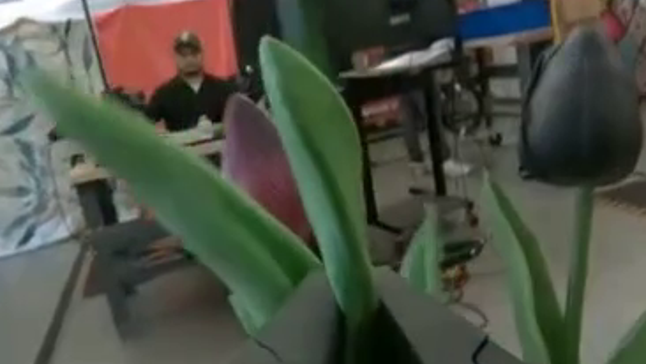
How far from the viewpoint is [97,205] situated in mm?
2493

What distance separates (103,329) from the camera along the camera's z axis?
276.5 centimetres

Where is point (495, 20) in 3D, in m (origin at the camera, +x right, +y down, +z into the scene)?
(1.157, -1.090, 3.913)

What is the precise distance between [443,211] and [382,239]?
41.3 centimetres

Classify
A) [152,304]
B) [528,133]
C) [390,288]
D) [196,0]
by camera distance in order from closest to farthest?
1. [390,288]
2. [528,133]
3. [152,304]
4. [196,0]

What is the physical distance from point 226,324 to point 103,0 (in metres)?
3.107

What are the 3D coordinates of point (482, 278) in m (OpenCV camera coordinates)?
(0.733, 0.444, 2.657)

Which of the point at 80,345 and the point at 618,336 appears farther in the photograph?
the point at 80,345

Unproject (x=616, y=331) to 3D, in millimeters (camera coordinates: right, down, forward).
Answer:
(1050, 535, 2067)

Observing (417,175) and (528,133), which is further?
(417,175)

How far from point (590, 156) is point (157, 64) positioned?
15.776 feet

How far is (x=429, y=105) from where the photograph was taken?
11.075 feet

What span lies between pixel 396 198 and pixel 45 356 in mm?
2228

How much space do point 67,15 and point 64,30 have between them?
0.425ft

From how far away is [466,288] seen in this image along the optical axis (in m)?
2.586

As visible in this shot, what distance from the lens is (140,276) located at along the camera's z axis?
273.8 centimetres

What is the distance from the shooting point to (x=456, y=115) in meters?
3.356

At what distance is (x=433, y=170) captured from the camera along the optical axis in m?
3.525

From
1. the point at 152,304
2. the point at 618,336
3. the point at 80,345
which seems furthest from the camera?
the point at 152,304

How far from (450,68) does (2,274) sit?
3.256 metres

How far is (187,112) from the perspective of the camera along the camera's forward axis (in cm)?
300.8

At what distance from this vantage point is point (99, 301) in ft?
10.271

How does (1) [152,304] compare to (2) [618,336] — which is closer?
(2) [618,336]
